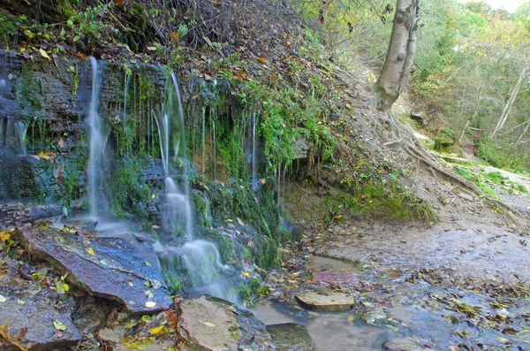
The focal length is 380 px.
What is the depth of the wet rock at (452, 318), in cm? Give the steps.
Opposite edges: (445, 313), (458, 323)
True size ~ 19.4 cm
Apparent size = sqrt((458 - 445)**2 + (323 - 313)**2) = 16 px
Depth = focal length * true size / apparent size = 380 * 19.4 / 16 = 460.7 cm
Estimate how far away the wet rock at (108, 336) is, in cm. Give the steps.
Opposite edges: (97, 332), (122, 338)
True size ~ 21.7 cm
Apparent size = sqrt((122 - 97)**2 + (338 - 332)**2) = 26 px
Depth = focal length * true size / apparent size = 380 * 21.7 / 26 = 317.2 cm
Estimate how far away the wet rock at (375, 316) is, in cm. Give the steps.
Opposite edges: (360, 316), (387, 316)
True size ~ 32.2 cm
Apparent size = 387 - 360 = 27 px
Depth = focal length * true size / apparent size = 380 * 32.2 / 27 = 453.2 cm
